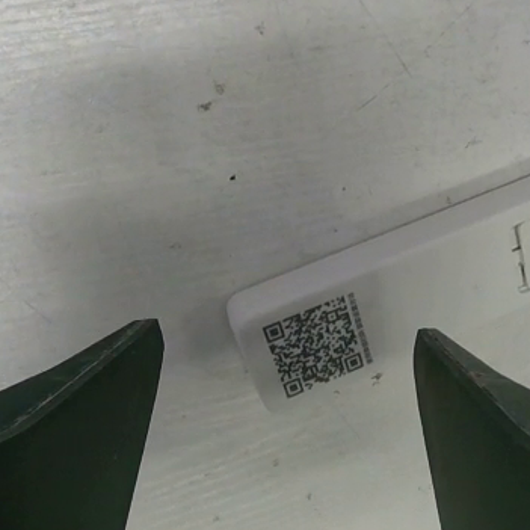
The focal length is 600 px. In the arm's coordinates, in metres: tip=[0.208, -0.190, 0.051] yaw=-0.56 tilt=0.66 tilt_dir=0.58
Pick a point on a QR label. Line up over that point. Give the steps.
QR label: pixel (319, 345)
Spot straight below the gripper: (267, 312)
Offset right in the image ≈ 0.015 m
Offset up in the image ≈ -0.012 m
Image right, in the arm's axes = (cos(yaw), sin(yaw)) = (cos(-0.56), sin(-0.56)) = (0.847, -0.531)
Image up, in the arm's axes = (-sin(yaw), cos(yaw)) = (0.531, 0.847)
Move = offset right × image right + offset up × image up = 0.015 × (0.847, -0.531) + (-0.012) × (0.531, 0.847) = (0.006, -0.018) m
Target = tip + move = (0.208, -0.190) + (0.006, -0.018) = (0.214, -0.208) m
Distance to move = √(0.006² + (-0.018)²) = 0.019 m
Lined up before the move (within 0.02 m)? 0.019 < 0.02, so yes
